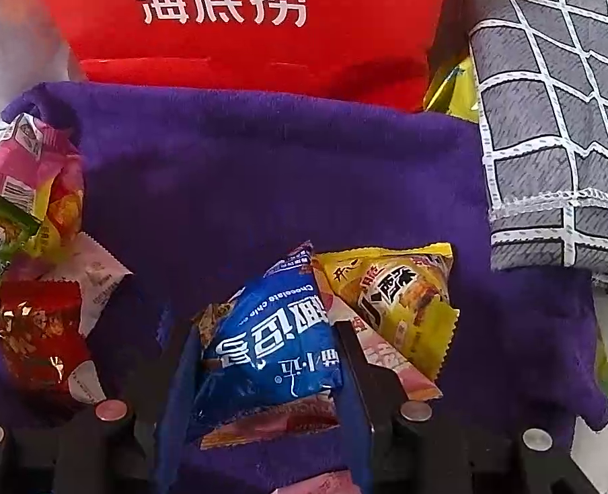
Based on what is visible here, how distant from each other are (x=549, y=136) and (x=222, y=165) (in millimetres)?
175

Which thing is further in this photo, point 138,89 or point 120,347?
point 138,89

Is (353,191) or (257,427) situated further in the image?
(353,191)

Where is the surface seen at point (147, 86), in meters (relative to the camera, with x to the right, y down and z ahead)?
(-0.094, -0.098, 0.226)

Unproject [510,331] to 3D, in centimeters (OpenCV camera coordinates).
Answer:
(9.4, 3.8, 16.9)

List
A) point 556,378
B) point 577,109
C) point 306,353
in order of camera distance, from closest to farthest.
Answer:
point 306,353 < point 556,378 < point 577,109

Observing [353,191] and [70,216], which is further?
[353,191]

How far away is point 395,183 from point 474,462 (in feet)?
0.55

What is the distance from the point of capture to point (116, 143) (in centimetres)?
24.3

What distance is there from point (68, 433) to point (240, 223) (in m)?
0.16

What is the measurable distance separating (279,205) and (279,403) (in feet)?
0.43

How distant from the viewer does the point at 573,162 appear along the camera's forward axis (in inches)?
5.99

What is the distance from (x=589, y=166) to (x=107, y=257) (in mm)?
239

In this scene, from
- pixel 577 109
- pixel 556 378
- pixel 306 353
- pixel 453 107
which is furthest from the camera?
pixel 453 107

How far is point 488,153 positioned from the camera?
180mm

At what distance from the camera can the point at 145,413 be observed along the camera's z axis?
0.250 feet

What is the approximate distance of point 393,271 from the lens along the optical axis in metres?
0.15

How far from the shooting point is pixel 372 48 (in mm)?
189

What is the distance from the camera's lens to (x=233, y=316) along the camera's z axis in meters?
0.12

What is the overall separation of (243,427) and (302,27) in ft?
0.58

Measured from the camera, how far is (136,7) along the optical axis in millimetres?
185

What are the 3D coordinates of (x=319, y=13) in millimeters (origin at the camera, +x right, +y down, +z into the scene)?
(10, -111, 175)

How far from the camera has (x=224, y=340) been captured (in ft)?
0.36
